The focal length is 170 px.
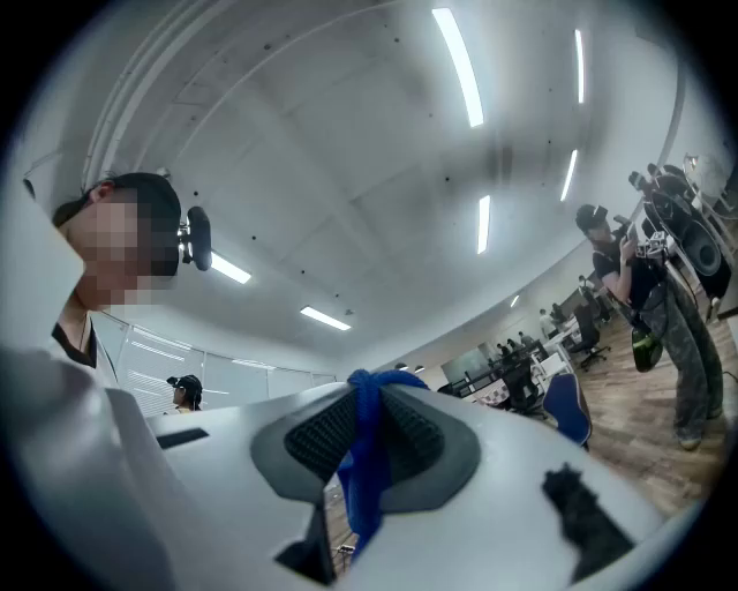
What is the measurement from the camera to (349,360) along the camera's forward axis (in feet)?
15.281

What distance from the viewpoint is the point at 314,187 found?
217.2 cm

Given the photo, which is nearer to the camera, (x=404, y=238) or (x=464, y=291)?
(x=404, y=238)

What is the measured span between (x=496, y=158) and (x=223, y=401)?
237.38 inches

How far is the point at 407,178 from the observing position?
7.912ft

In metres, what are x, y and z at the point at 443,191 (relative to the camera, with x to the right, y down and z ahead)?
(1.284, -1.904, 2.685)

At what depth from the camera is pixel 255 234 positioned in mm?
2368

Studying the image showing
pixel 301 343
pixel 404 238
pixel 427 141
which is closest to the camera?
pixel 427 141

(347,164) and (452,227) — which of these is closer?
(347,164)

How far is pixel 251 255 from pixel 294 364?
7.819ft

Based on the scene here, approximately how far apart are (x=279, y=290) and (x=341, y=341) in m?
2.500

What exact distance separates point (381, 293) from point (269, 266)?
107.94 inches

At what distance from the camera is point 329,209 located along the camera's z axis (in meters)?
2.492

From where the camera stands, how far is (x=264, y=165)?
1718 mm

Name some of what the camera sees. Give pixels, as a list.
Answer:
- cloth (363,462)

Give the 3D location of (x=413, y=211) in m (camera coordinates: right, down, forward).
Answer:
(0.769, -1.576, 2.951)

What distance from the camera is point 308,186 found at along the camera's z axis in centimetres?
213.6

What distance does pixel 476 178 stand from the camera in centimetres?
252.5
